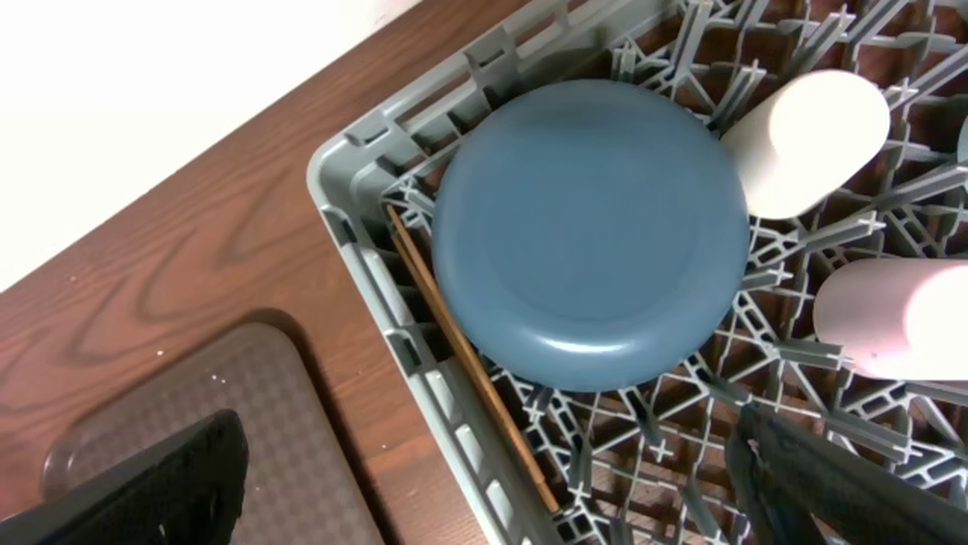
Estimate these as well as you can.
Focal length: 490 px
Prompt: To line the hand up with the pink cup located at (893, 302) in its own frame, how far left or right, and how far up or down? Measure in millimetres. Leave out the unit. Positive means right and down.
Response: (+211, +47)

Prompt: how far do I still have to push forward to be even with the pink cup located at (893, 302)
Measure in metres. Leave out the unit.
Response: 0.150

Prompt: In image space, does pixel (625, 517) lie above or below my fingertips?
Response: below

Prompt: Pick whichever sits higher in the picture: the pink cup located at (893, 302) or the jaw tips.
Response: the pink cup located at (893, 302)

